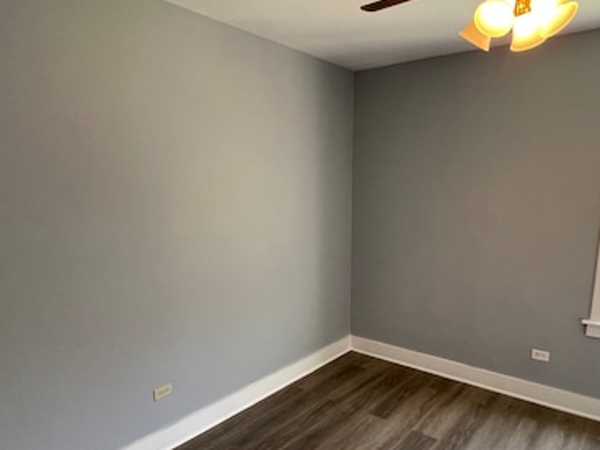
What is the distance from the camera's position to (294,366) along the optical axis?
3.38 m

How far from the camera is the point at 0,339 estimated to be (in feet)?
6.37

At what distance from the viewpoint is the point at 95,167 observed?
223 centimetres

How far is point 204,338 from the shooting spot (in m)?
2.74

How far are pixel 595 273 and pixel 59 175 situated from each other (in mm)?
3199

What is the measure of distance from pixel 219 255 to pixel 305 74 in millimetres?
1576

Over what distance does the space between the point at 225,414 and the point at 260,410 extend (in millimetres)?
246

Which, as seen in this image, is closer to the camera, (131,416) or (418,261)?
(131,416)

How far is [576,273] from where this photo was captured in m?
2.62

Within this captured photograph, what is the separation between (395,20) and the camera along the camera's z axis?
100.0 inches

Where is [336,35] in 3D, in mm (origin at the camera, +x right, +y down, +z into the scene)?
(277, -1246, 2875)

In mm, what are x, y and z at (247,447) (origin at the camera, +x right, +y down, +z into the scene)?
(-318, 1419, 2513)

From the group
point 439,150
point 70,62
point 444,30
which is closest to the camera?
point 70,62

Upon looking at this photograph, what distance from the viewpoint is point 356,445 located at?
2.45 meters

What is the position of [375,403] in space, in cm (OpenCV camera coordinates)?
(59, 137, 294)

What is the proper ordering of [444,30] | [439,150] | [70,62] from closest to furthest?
[70,62] → [444,30] → [439,150]

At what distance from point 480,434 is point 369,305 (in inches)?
61.8

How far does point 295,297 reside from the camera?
11.2 ft

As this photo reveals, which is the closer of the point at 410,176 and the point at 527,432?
the point at 527,432

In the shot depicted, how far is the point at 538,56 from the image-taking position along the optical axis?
2.75m

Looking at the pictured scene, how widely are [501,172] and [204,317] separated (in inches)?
92.7

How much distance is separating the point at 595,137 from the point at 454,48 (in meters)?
1.18

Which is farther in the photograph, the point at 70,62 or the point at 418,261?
the point at 418,261
